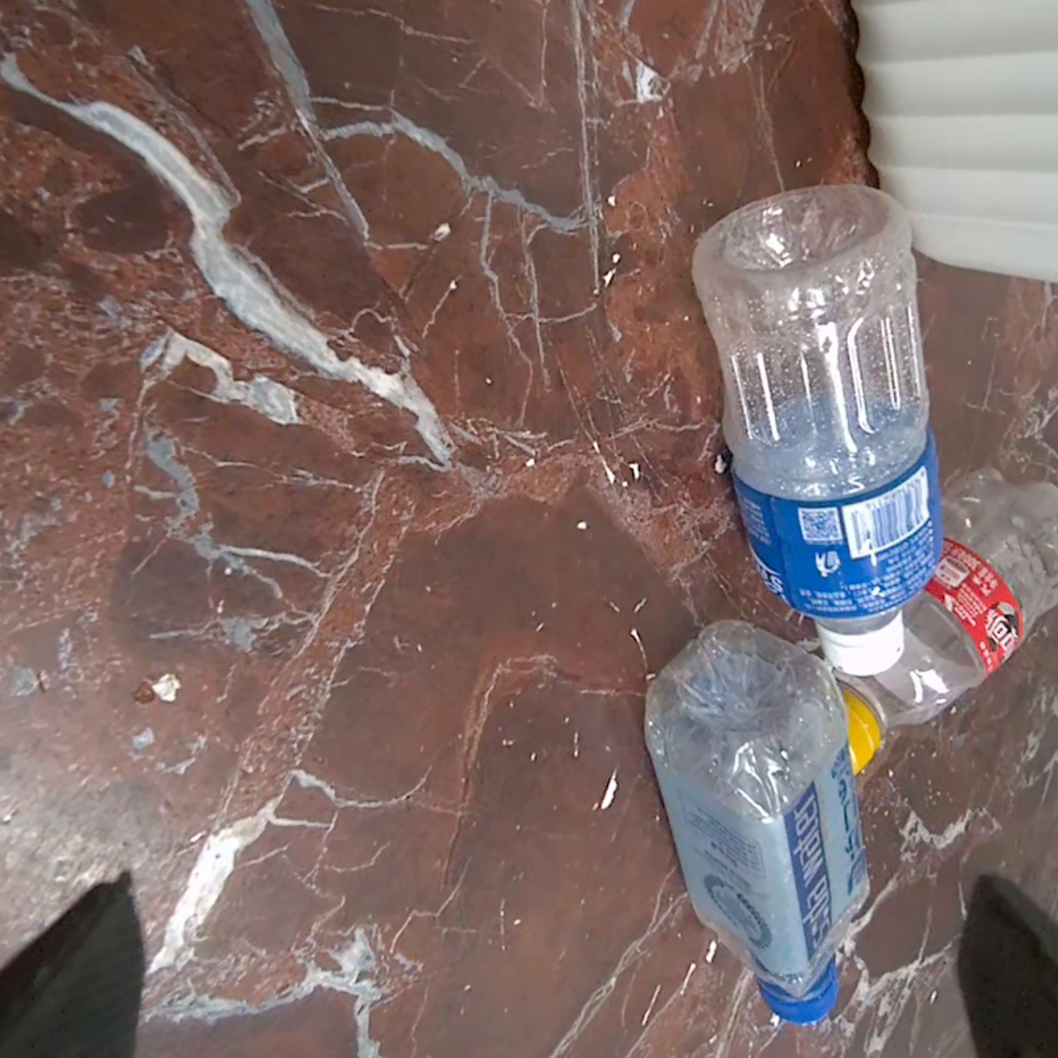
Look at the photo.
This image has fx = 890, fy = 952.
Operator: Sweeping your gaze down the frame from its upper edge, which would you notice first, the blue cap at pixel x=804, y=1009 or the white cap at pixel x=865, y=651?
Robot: The white cap.
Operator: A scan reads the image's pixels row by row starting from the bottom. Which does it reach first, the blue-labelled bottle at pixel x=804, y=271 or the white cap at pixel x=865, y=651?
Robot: The white cap.
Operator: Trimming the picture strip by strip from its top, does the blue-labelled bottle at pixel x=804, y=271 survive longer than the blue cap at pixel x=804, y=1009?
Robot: No.
